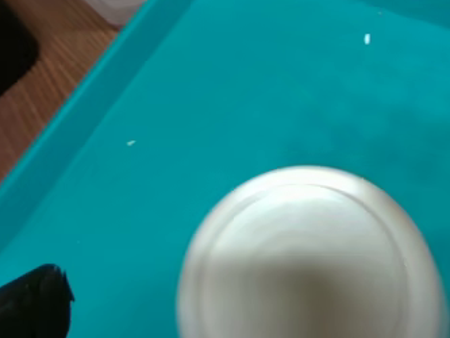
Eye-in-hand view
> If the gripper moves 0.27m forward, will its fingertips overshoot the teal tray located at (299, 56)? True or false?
True.
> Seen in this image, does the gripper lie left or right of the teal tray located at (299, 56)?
left
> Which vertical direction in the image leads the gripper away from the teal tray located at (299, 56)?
down
